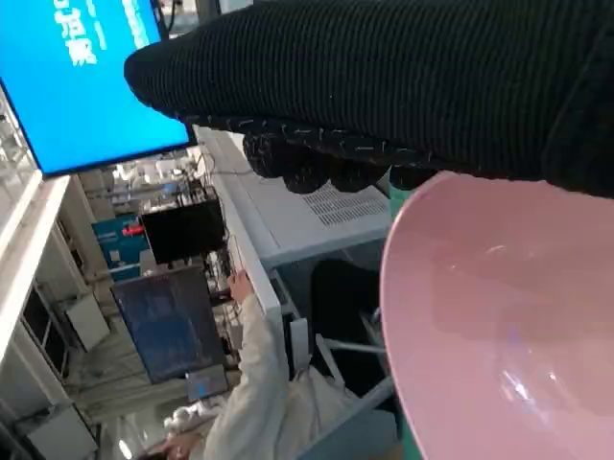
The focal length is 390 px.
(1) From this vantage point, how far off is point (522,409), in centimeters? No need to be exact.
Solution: Along the camera's viewing axis, point (522,409) is 16 cm out.
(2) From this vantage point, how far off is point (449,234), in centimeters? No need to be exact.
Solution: Along the camera's viewing axis, point (449,234) is 14 cm out.
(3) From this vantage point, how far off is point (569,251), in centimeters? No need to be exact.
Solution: Along the camera's viewing axis, point (569,251) is 13 cm out.
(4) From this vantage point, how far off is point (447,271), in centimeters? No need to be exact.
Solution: Along the camera's viewing axis, point (447,271) is 16 cm out.
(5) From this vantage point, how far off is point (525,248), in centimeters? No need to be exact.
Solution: Along the camera's viewing axis, point (525,248) is 14 cm out.
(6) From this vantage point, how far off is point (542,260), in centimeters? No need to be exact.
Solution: Along the camera's viewing axis, point (542,260) is 14 cm out.
